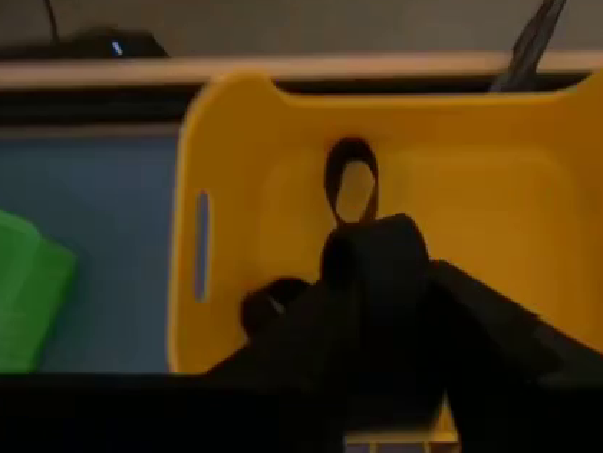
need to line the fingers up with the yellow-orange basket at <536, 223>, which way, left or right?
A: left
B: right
B
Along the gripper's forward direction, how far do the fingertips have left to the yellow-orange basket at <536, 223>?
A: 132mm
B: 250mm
A
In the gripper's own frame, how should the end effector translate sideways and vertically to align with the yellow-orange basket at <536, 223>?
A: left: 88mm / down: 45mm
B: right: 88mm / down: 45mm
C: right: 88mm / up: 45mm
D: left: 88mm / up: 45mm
B
